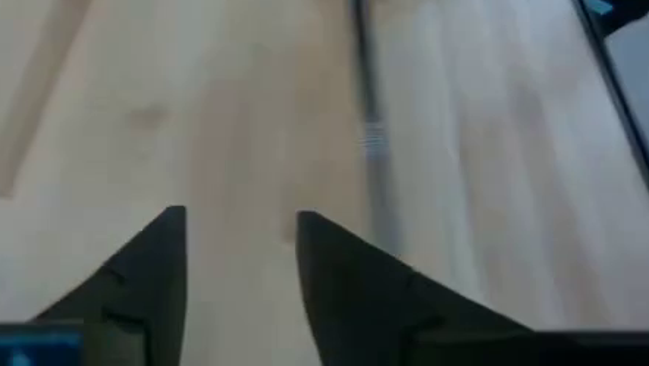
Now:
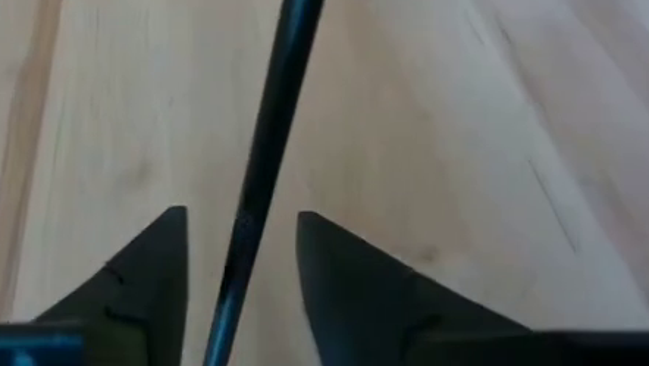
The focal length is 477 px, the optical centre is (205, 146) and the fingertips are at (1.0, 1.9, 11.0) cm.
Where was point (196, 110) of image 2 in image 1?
[212, 79]
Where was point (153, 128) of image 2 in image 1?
[172, 80]
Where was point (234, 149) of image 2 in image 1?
[241, 125]
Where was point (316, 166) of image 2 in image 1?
[301, 163]
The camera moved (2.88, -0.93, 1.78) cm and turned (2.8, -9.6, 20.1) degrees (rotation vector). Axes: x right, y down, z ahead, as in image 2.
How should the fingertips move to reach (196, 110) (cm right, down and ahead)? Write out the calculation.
In image 1: (212, 79)
Lens distortion: small
With the camera's turn undone = (212, 79) rotated by (-2.8, 9.6, -20.1) degrees = (271, 89)
Shift in x = 271 - 196 = 75 px
Pixels from centre = 271 - 205 = 66 px
Depth = (focal length × move right - pixels from centre × move ahead) / shift = (477 × 2.88 - 66 × 1.78) / 75 = (1373.76 - 117.48) / 75 = 1256.28 / 75 = 16.8 cm
Right of the camera = (x - centre x) × depth / focal length = (196 - 205) × 16.8 / 477 = -0.3 cm
Down from the camera = (y - centre y) × depth / focal length = (110 - 146) × 16.8 / 477 = -1.3 cm
Offset = (right, down, depth) - fingertips = (-0.3, -1.3, 16.8) - (1.0, 1.9, 11.0) = (-1.3, -3.2, 5.8) cm
Between the fingers? no
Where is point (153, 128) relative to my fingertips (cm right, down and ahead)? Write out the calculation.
In image 1: (172, 80)
Lens distortion: small
With the camera's turn undone = (172, 80) rotated by (-2.8, 9.6, -20.1) degrees = (234, 105)
Shift in x = 234 - 153 = 81 px
Pixels from centre = 234 - 205 = 29 px
Depth = (focal length × move right - pixels from centre × move ahead) / shift = (477 × 2.88 - 29 × 1.78) / 81 = (1373.76 - 51.62) / 81 = 1322.14 / 81 = 16.3 cm
Right of the camera = (x - centre x) × depth / focal length = (153 - 205) × 16.3 / 477 = -1.8 cm
Down from the camera = (y - centre y) × depth / focal length = (128 - 146) × 16.3 / 477 = -0.6 cm
Offset = (right, down, depth) - fingertips = (-1.8, -0.6, 16.3) - (1.0, 1.9, 11.0) = (-2.8, -2.5, 5.3) cm
Between the fingers? no
